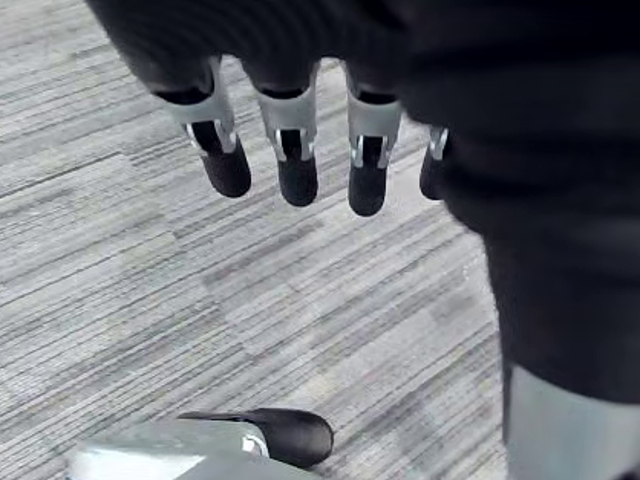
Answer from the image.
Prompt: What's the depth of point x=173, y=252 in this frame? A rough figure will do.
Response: 59 cm.

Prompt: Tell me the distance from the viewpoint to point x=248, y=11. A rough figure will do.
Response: 7 cm.

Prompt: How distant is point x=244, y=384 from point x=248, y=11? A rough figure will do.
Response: 53 cm.

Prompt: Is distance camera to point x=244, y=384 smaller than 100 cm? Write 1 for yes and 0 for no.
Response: 1

